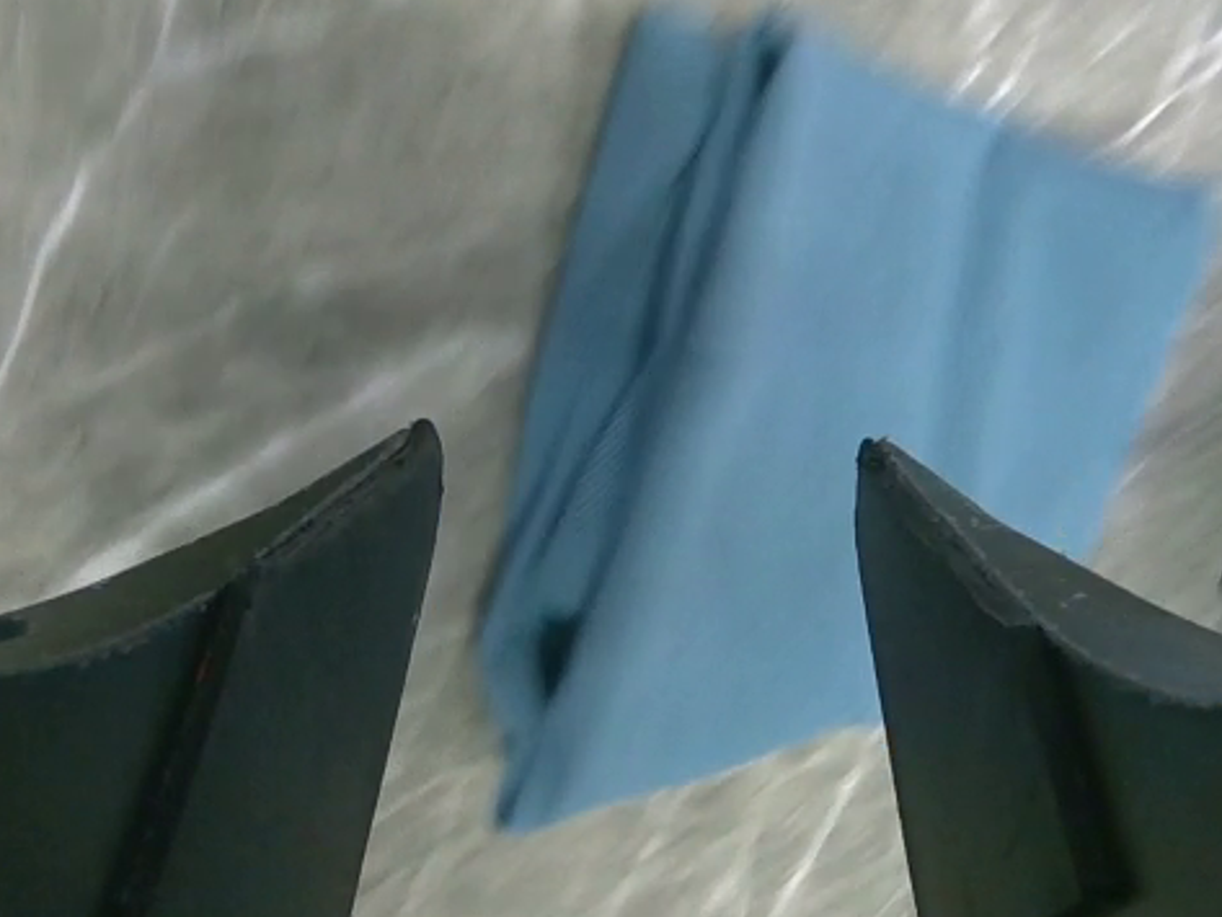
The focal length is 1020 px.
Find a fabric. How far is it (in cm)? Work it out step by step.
Location: (825, 259)
Endpoints: (661, 785), (939, 101)
Apparent span = √((939 − 661)² + (785 − 101)²) = 738 px
Real span ≈ 18.4 cm
Distance = focal length × real span ÷ apparent span = 1020 × 18.4 ÷ 738 = 25.4 cm
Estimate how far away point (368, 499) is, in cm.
11.6
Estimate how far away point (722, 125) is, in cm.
22.4
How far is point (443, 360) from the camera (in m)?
0.211
